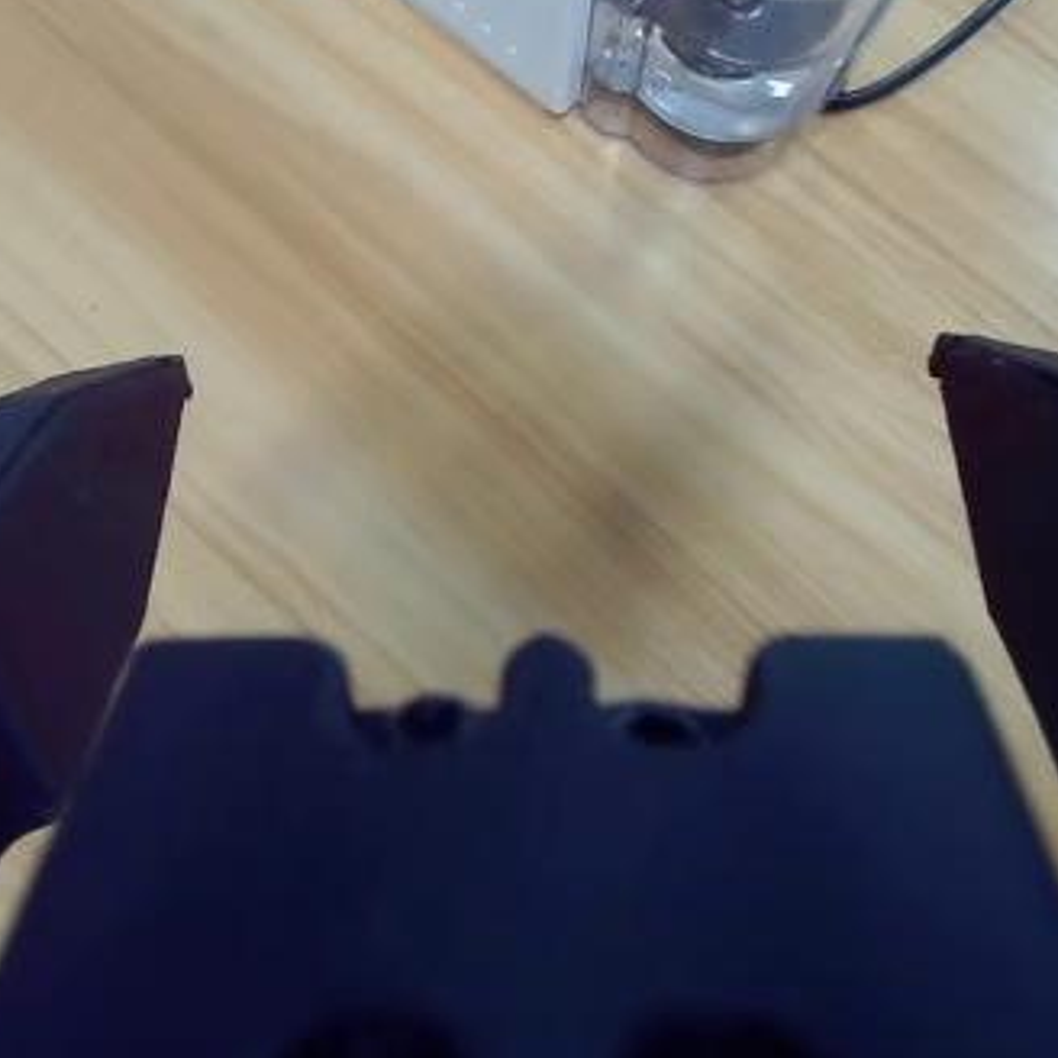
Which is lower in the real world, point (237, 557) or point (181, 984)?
point (237, 557)
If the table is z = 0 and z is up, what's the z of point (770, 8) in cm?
8.4 centimetres
